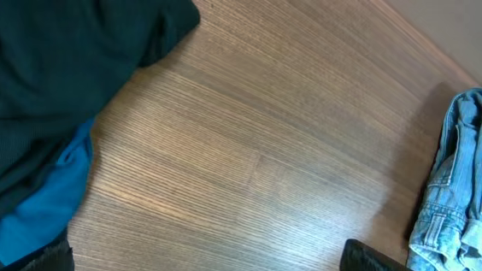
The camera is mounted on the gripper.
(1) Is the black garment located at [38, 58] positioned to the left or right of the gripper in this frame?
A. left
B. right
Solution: A. left
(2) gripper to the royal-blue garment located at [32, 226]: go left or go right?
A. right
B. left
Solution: B. left
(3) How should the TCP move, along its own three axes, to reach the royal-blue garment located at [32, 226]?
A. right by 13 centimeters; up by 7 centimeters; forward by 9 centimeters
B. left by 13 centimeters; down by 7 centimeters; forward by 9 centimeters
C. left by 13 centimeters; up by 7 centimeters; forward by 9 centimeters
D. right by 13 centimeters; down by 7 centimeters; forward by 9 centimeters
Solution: B. left by 13 centimeters; down by 7 centimeters; forward by 9 centimeters
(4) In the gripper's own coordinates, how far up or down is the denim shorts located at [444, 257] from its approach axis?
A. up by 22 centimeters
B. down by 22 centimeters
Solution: B. down by 22 centimeters
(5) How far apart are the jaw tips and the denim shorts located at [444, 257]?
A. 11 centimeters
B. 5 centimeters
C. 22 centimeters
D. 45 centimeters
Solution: D. 45 centimeters
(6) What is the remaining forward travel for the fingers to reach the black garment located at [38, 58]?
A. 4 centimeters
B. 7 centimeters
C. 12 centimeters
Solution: C. 12 centimeters
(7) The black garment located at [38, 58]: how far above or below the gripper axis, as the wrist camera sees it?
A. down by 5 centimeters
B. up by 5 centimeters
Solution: B. up by 5 centimeters
